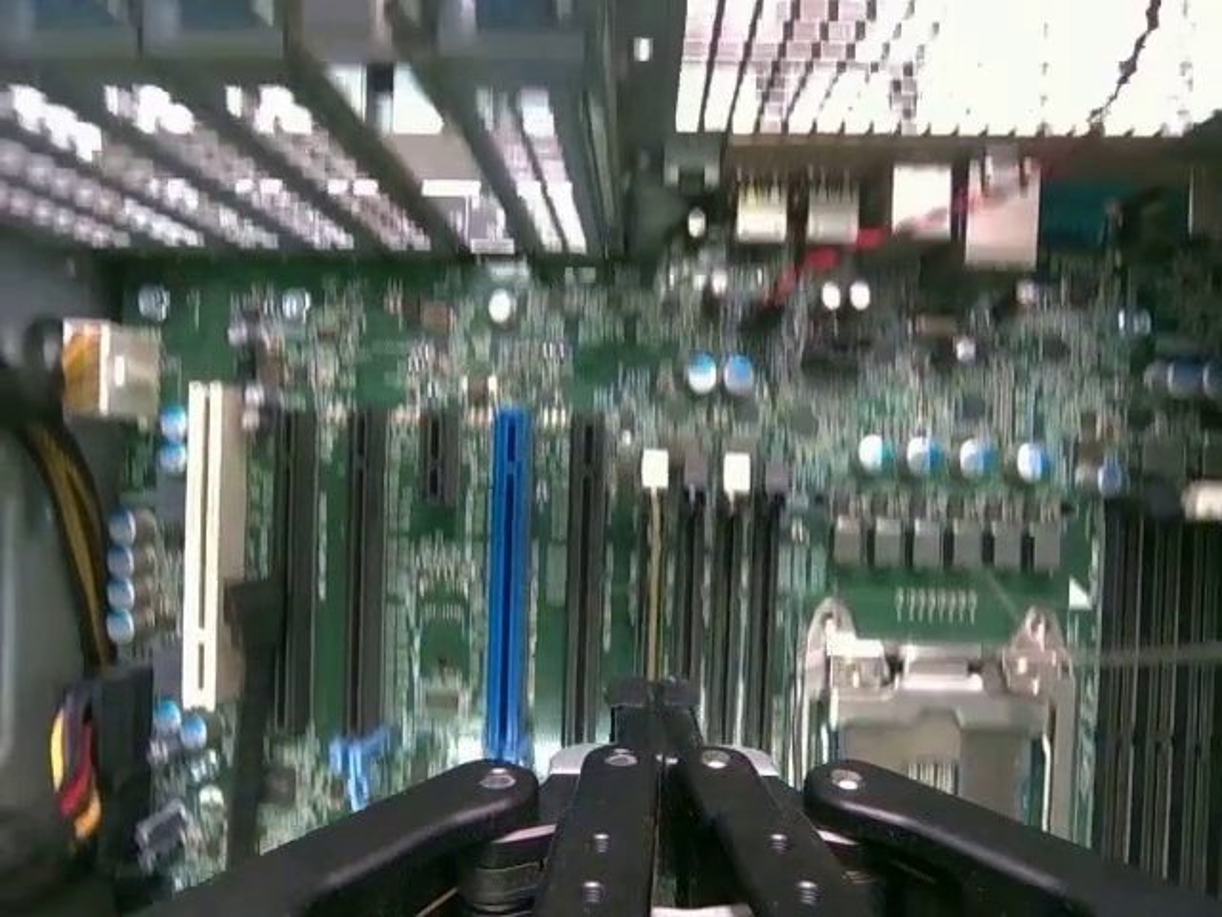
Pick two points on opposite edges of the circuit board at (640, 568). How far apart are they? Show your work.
True size ≈ 26.6 cm
Edge pixels: (145, 573), (1090, 565)
Apparent size = √((1090 - 145)² + (573 - 565)²) = 945 px
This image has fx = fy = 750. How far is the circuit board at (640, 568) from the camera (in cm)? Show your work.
Distance = focal length × true size / apparent size = 750 × 26.6 / 945 = 21.1 cm
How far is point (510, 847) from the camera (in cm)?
9.4
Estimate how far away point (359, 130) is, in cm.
12.9
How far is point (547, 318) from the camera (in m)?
0.211
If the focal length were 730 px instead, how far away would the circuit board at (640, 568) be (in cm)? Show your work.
Distance = focal length × true size / apparent size = 730 × 26.6 / 945 = 20.5 cm
